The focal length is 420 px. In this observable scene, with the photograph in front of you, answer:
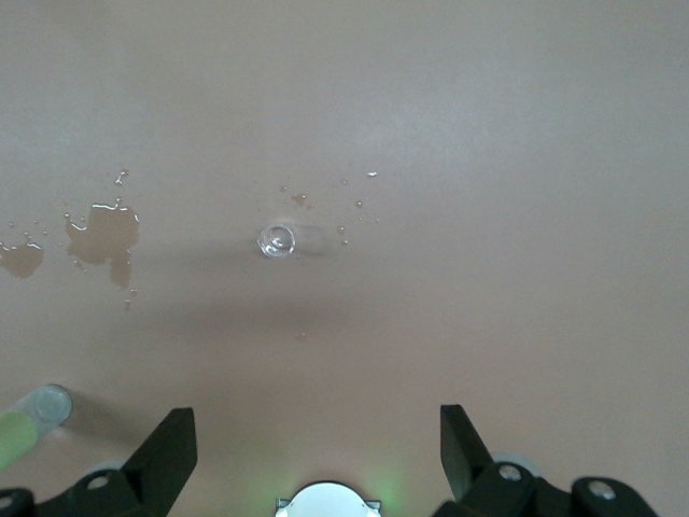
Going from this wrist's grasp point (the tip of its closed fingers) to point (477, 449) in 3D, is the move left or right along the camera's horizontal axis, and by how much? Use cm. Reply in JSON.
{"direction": "right", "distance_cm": 4.8}

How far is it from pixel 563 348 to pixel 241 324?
53.8 cm

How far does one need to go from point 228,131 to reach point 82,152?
232 mm

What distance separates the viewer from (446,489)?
0.744 meters

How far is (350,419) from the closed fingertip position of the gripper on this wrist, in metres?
0.597

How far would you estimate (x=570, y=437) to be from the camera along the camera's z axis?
0.722m

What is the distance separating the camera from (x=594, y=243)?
0.657 meters

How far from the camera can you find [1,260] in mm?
674

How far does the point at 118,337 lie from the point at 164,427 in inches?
25.51

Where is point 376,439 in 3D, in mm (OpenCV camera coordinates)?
(51, 315, 727)

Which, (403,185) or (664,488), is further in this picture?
(664,488)

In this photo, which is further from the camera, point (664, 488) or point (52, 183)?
point (664, 488)

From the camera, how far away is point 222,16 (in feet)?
1.970

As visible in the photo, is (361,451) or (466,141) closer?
(466,141)

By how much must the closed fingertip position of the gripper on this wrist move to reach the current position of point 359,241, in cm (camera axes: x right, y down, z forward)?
(3.0, -8.9, 49.8)

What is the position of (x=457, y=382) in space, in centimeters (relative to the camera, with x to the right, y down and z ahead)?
(18.7, 20.8, 70.5)

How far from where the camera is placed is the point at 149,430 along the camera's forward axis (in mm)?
727

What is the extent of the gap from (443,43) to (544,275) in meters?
0.389

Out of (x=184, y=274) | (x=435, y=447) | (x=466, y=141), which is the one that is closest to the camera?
(x=466, y=141)

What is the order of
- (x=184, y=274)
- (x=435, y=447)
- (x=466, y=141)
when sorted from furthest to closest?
1. (x=435, y=447)
2. (x=184, y=274)
3. (x=466, y=141)

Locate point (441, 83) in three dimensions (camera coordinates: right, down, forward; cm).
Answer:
(14.1, -26.2, 61.5)

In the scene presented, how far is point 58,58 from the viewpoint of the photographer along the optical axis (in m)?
0.614

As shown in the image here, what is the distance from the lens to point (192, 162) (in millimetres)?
641

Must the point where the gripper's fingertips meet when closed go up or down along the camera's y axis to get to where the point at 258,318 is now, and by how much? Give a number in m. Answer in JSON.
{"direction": "down", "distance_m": 0.036}

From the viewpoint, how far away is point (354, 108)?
623 mm

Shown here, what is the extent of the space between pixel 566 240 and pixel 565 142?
0.496ft

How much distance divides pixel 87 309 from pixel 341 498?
536 millimetres
